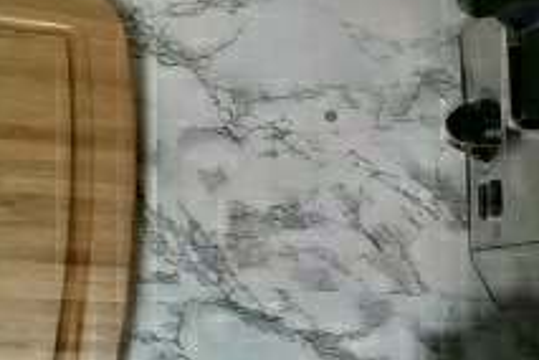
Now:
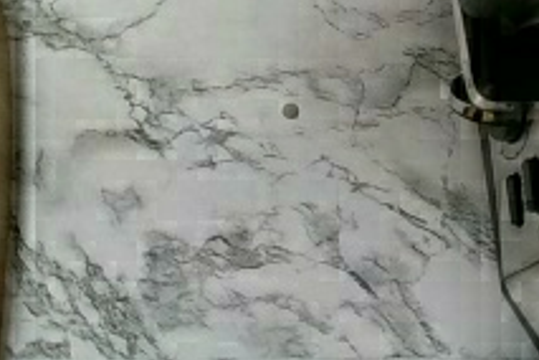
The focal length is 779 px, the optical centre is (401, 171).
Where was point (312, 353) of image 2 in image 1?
[338, 288]
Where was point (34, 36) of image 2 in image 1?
[150, 55]
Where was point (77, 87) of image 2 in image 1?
[181, 94]
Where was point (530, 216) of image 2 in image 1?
[490, 217]
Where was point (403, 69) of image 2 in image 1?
[413, 86]
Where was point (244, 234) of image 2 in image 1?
[295, 205]
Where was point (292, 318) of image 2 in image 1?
[325, 264]
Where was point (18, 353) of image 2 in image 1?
[145, 280]
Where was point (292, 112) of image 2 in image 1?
[331, 117]
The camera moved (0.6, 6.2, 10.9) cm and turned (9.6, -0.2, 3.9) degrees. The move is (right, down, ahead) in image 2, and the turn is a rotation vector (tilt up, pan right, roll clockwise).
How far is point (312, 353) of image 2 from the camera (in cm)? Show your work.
Same point in image 1: (338, 288)
Lens distortion: small
Corrected for the turn = (338, 288) rotated by (-9.6, 0.2, -3.9) degrees = (351, 430)
Parallax in y = 430 - 353 = 77 px
Pixels from centre = 430 - 171 = 259 px
Depth = (focal length · move down - pixels from centre · move ahead) / parallax = (779 · 6.2 - 259 · 10.9) / 77 = (4829.8 - 2823.1) / 77 = 2006.7 / 77 = 26.1 cm
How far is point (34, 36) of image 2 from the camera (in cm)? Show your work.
Same point in image 1: (150, 55)
Lens distortion: small
Corrected for the turn = (150, 55) rotated by (-9.6, 0.2, -3.9) degrees = (152, 203)
Parallax in y = 203 - 36 = 167 px
Pixels from centre = 203 - 171 = 32 px
Depth = (focal length · move down - pixels from centre · move ahead) / parallax = (779 · 6.2 - 32 · 10.9) / 167 = (4829.8 - 348.8) / 167 = 4481 / 167 = 26.8 cm
